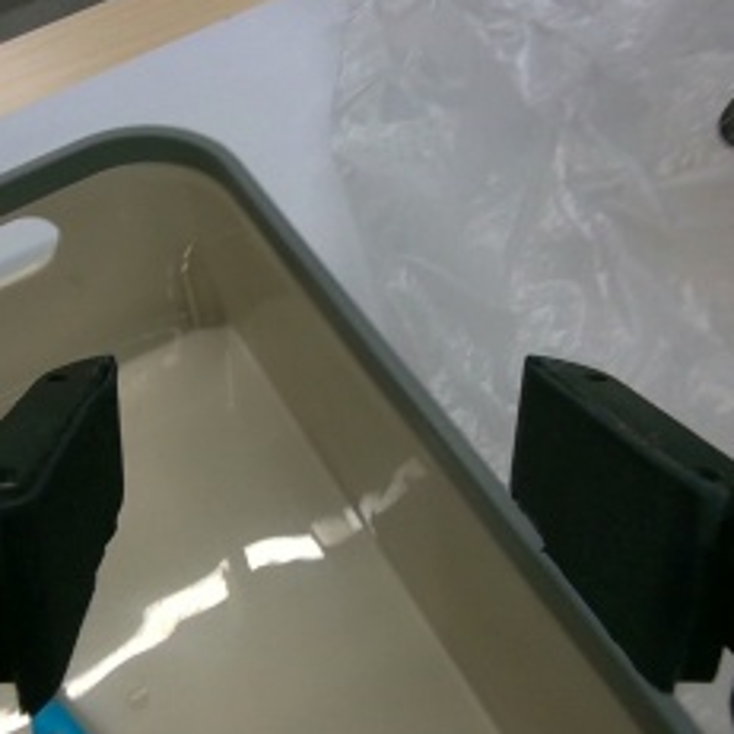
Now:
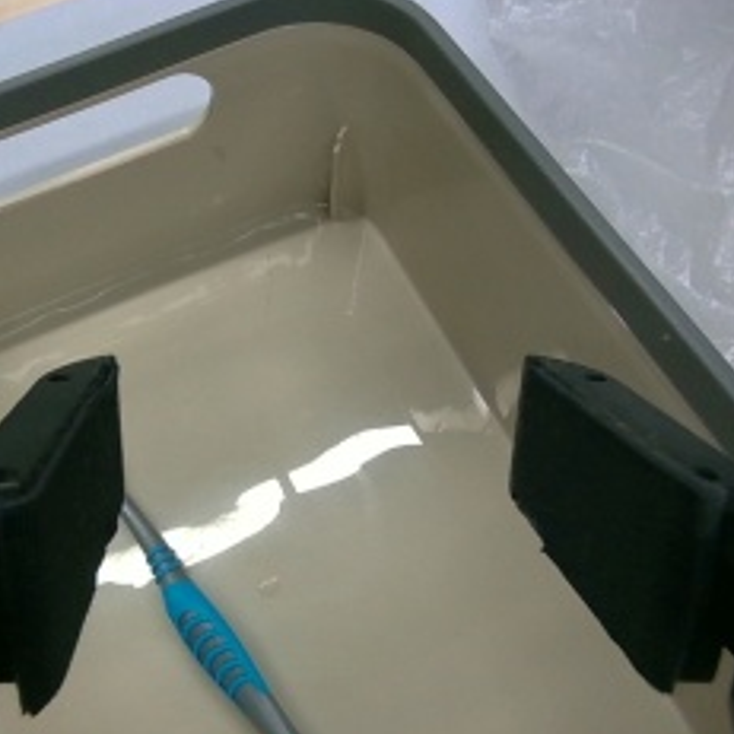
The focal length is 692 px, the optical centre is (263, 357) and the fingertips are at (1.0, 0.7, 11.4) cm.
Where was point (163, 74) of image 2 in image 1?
[6, 219]
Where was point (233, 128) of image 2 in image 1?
[84, 259]
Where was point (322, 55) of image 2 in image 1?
[152, 191]
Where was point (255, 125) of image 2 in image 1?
[105, 253]
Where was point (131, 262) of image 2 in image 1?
[7, 385]
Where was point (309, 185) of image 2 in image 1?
[170, 300]
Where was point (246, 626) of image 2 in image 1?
out of view
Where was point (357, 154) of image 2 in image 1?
[207, 268]
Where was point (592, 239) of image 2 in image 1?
[371, 354]
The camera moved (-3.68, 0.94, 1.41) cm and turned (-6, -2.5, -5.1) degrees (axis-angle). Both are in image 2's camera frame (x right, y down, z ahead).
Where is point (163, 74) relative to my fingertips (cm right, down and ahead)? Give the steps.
Match in image 1: (6, 219)
Lens distortion: small
Without the rotation = (6, 219) rotated by (6, 2.5, 5.1) degrees = (50, 123)
Shift in x = 50 - 163 = -113 px
Pixels from centre = 50 - 263 = -213 px
Depth = (focal length × move right - pixels from centre × move ahead) / shift = (692 × (-3.68) - (-213) × 1.41) / (-113) = (-2546.56 - (-300.33)) / (-113) = -2246.23 / (-113) = 19.9 cm
Right of the camera = (x - centre x) × depth / focal length = (163 - 263) × 19.9 / 692 = -2.9 cm
Down from the camera = (y - centre y) × depth / focal length = (74 - 357) × 19.9 / 692 = -8.1 cm
Offset = (right, down, depth) - fingertips = (-2.9, -8.1, 19.9) - (1.0, 0.7, 11.4) = (-3.9, -8.8, 8.5) cm
Between the fingers? no
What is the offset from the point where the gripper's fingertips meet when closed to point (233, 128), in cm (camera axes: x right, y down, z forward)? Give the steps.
Match in image 1: (84, 259)
Lens distortion: small
Without the rotation = (84, 259) rotated by (6, 2.5, 5.1) degrees = (125, 171)
Shift in x = 125 - 233 = -108 px
Pixels from centre = 125 - 263 = -138 px
Depth = (focal length × move right - pixels from centre × move ahead) / shift = (692 × (-3.68) - (-138) × 1.41) / (-108) = (-2546.56 - (-194.58)) / (-108) = -2351.98 / (-108) = 21.8 cm
Right of the camera = (x - centre x) × depth / focal length = (233 - 263) × 21.8 / 692 = -0.9 cm
Down from the camera = (y - centre y) × depth / focal length = (128 - 357) × 21.8 / 692 = -7.2 cm
Offset = (right, down, depth) - fingertips = (-0.9, -7.2, 21.8) - (1.0, 0.7, 11.4) = (-1.9, -7.9, 10.4) cm
Between the fingers? no
